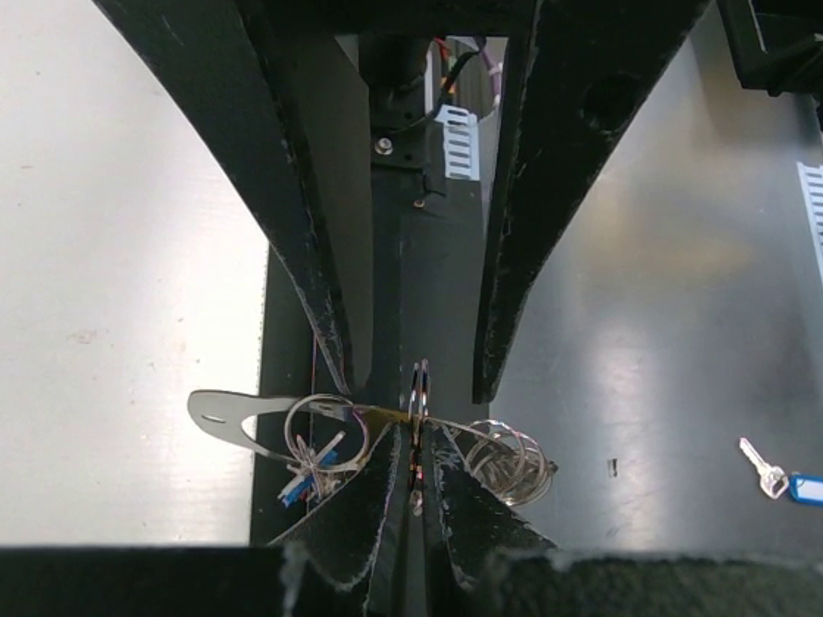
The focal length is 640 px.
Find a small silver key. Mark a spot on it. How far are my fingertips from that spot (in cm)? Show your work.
Where the fingertips would meet: at (421, 438), depth ≈ 14.9 cm
Small silver key: at (772, 478), depth ≈ 51.6 cm
Forward = object depth - fingertip depth = 51.6 - 14.9 = 36.7 cm
Right of the fingertips ≈ 28.2 cm
Down from the fingertips ≈ 7.8 cm
Total distance = √(forward² + right² + down²) = √(36.7² + 28.2² + 7.8²) = 46.9 cm
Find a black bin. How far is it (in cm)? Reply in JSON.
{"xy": [820, 47], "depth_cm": 57.5}
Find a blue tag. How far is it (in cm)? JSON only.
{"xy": [811, 491], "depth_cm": 51.8}
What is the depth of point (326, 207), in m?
0.109
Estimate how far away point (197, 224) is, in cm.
45.9
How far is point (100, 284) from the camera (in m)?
0.430
